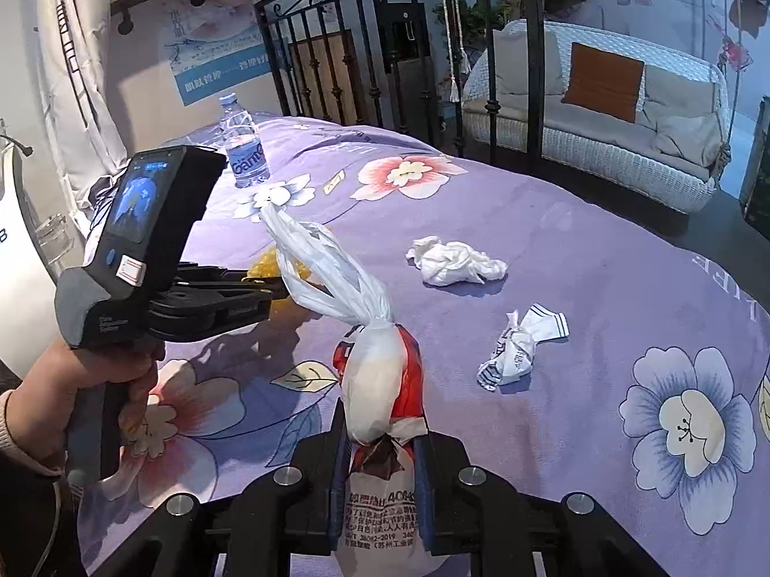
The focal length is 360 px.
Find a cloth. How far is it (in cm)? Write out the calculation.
Pixel: (451, 262)
Opposite edges: (450, 284), (461, 242)
Size in the image = √((461 − 450)² + (284 − 242)²) = 43 px
Physical size ≈ 3.8 cm
Distance from the camera = focal length × physical size / size in the image = 360 × 3.8 / 43 = 31.8 cm
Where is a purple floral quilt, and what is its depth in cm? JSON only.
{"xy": [669, 408], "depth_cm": 18.4}
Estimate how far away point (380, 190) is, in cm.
43.6
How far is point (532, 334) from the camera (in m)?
0.25
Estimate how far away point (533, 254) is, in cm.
31.0
